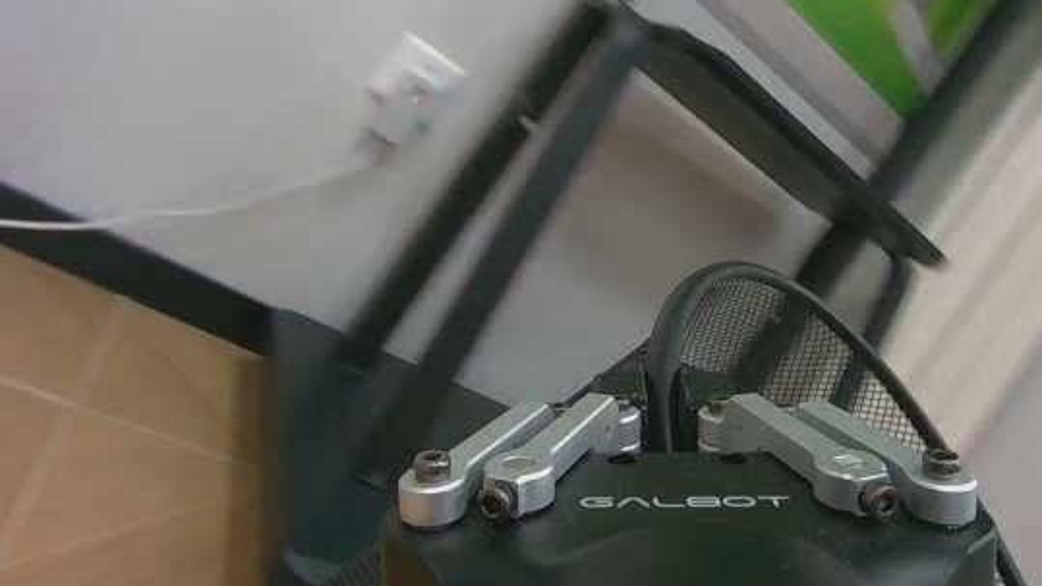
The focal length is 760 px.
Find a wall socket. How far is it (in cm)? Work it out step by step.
Pixel: (414, 84)
Edges: (379, 137), (435, 51)
Apparent size = sqrt((435 - 379)^2 + (137 - 51)^2) = 103 px
Real size ≈ 12.2 cm
Distance from the camera = focal length * real size / apparent size = 760 * 12.2 / 103 = 90.0 cm
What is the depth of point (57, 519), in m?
0.551
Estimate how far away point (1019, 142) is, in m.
1.136
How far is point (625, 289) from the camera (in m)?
1.118
